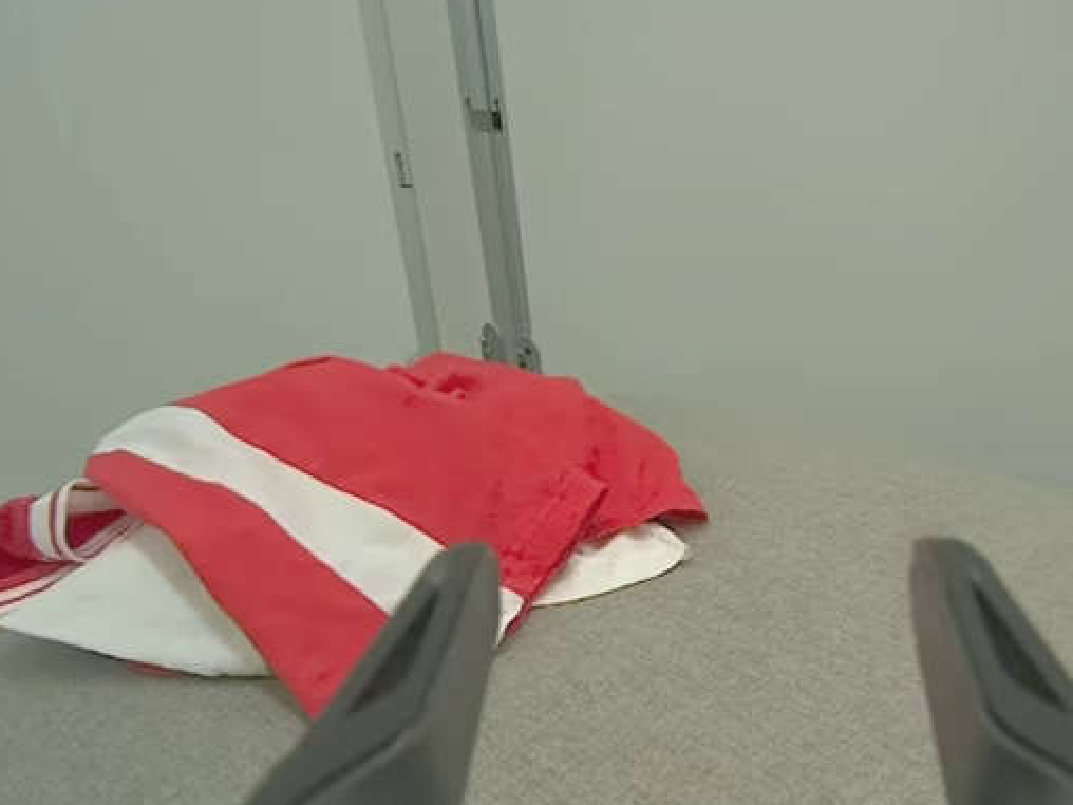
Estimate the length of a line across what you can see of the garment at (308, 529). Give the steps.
Real span ≈ 25.8 cm
Opposite edges: (43, 636), (609, 408)
Apparent span = √((609 - 43)² + (636 - 408)²) = 610 px
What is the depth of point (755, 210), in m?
0.96
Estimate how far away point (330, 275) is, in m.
1.09
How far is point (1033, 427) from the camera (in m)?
0.83
